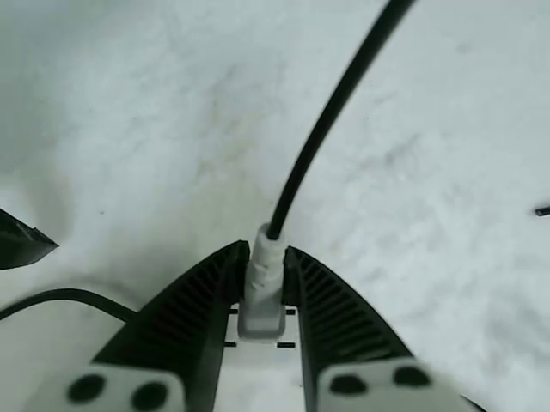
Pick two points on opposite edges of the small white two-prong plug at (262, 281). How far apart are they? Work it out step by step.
Physical span: about 1.2 cm
Edges: (245, 281), (283, 283)
Span in the image = sqrt((283 - 245)^2 + (283 - 281)^2) = 38 px
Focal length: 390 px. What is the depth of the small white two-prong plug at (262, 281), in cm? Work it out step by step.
Depth = focal length * physical span / span in the image = 390 * 1.2 / 38 = 12.3 cm
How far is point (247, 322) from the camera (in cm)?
12.5
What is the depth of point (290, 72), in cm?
23.7
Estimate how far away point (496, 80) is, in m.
0.228
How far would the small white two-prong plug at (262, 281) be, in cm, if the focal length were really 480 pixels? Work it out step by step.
Depth = focal length * physical span / span in the image = 480 * 1.2 / 38 = 15.2 cm
